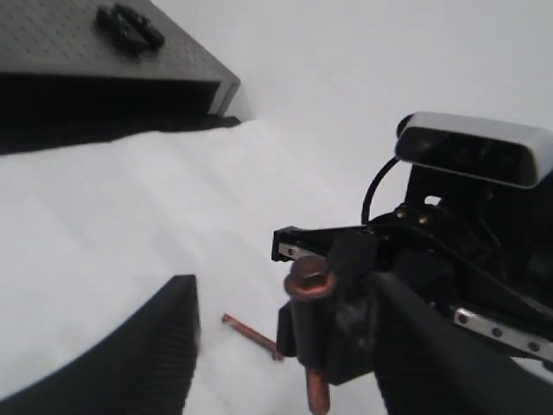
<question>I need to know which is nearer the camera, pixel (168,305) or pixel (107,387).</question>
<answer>pixel (107,387)</answer>
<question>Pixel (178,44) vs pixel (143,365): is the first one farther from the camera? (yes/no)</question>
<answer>Yes.</answer>
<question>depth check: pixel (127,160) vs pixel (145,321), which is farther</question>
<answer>Pixel (127,160) lies farther out.</answer>
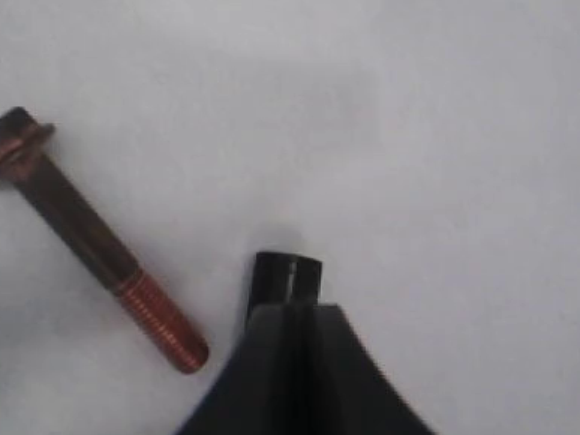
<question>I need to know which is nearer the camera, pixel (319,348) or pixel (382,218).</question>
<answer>pixel (319,348)</answer>
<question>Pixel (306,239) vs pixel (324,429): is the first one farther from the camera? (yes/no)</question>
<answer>Yes.</answer>
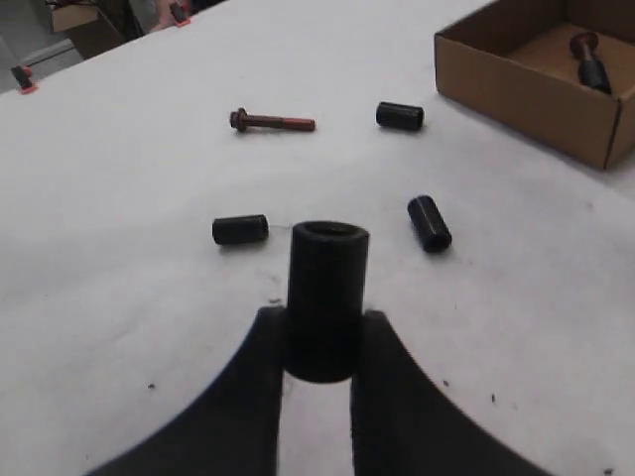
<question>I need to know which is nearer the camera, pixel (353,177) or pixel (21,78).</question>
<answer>pixel (353,177)</answer>
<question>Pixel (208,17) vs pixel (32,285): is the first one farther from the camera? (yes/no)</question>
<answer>Yes.</answer>
